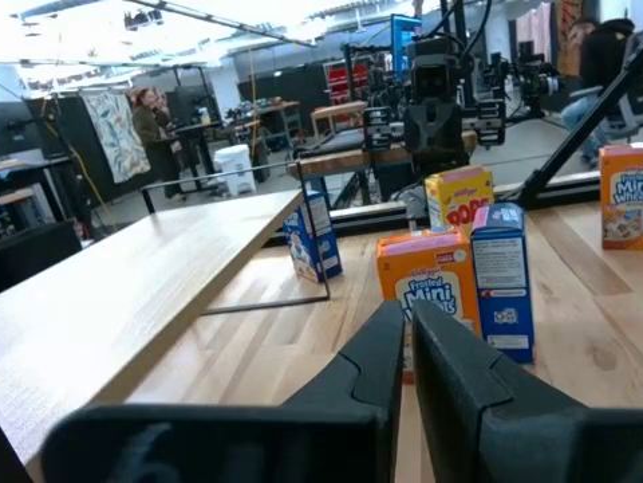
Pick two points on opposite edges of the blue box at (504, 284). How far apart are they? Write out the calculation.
Physical size ≈ 4.0 cm
Opposite edges: (476, 287), (528, 282)
Size in the image = √((528 − 476)² + (287 − 282)²) = 52 px
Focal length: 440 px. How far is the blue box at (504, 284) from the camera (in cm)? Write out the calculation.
Distance = focal length × physical size ÷ size in the image = 440 × 4.0 ÷ 52 = 33.8 cm
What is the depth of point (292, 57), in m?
4.311
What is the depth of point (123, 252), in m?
0.389
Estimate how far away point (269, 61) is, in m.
4.296
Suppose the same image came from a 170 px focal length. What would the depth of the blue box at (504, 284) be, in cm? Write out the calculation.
Distance = focal length × physical size ÷ size in the image = 170 × 4.0 ÷ 52 = 13.1 cm
